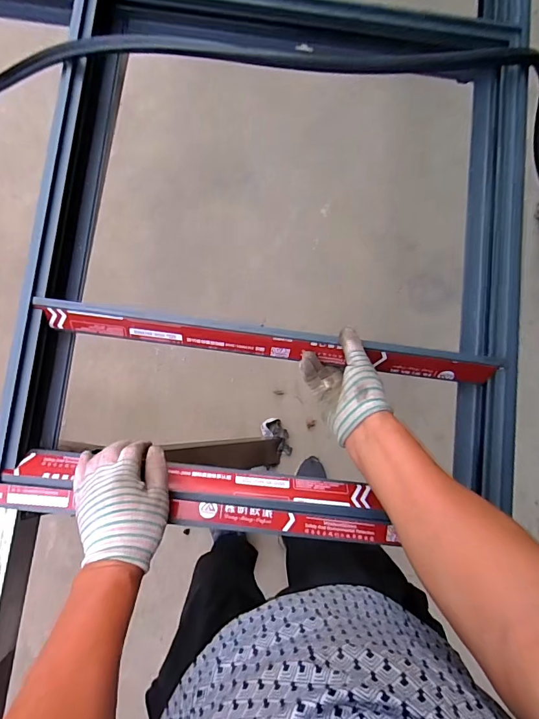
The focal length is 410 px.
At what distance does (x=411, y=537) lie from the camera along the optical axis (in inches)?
14.89

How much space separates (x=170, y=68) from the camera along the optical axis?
4.156ft

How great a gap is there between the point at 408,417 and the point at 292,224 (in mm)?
790

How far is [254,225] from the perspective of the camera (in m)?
1.353

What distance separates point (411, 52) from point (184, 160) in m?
0.899

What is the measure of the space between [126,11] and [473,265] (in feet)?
2.102

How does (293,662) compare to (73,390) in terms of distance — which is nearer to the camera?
(293,662)

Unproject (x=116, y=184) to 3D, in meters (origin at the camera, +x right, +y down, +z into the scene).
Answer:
(-0.491, -0.561, 1.323)

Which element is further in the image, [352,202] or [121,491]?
[352,202]

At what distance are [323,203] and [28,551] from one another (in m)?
1.212

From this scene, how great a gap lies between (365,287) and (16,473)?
3.862ft

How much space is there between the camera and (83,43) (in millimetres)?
546

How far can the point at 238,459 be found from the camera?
1.305 meters

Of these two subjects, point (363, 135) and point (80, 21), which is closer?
point (80, 21)

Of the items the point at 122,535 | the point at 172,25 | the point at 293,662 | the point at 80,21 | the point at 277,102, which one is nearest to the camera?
the point at 293,662

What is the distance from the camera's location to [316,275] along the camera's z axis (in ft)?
4.643

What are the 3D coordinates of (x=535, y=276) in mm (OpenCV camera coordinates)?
(977, -303, 1511)

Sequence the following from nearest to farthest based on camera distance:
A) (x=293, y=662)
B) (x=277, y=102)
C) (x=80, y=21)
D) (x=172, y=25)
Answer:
(x=293, y=662)
(x=80, y=21)
(x=172, y=25)
(x=277, y=102)

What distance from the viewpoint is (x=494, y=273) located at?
0.568m

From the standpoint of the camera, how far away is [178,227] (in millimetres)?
1367

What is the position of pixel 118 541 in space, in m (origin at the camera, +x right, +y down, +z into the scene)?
(-0.155, 0.186, 0.420)

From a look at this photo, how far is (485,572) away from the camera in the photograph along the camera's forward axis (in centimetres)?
32.1

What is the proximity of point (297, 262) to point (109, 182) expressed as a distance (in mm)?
655
